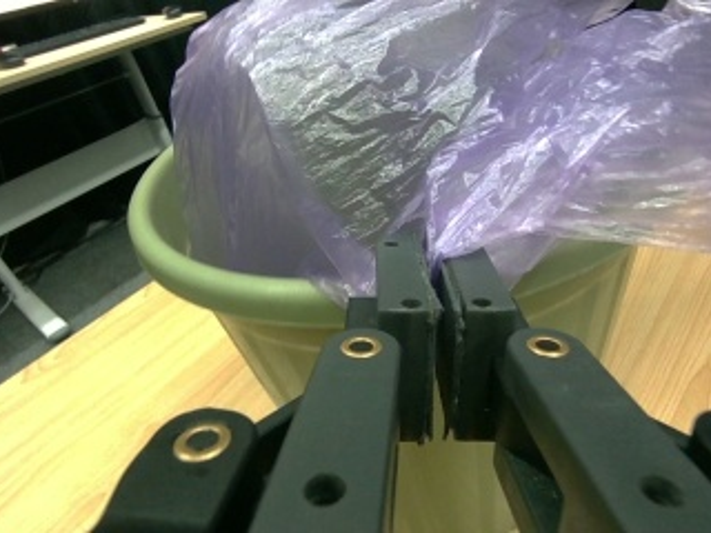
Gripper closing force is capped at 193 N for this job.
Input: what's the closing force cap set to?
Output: 193 N
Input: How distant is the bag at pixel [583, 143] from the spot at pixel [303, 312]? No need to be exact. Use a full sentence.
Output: As the crow flies, the spot at pixel [303, 312] to the bag at pixel [583, 143] is 8 centimetres.
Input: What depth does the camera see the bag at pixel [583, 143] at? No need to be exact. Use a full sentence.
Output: The bag at pixel [583, 143] has a depth from the camera of 12 centimetres.
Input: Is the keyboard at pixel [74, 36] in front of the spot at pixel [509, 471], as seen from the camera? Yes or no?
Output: no
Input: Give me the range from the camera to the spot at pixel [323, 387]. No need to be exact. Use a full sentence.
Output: The distance between the lens and the spot at pixel [323, 387] is 6 centimetres.
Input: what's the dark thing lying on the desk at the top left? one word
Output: Keyboard
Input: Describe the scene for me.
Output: A black two-jaw gripper is closed at the edge of a thin, crinkled purple plastic bag draped in and over a green bin. The bin stands on a light wood-grain surface. In the background at the upper left there's a desk with a pale frame against a dark area.
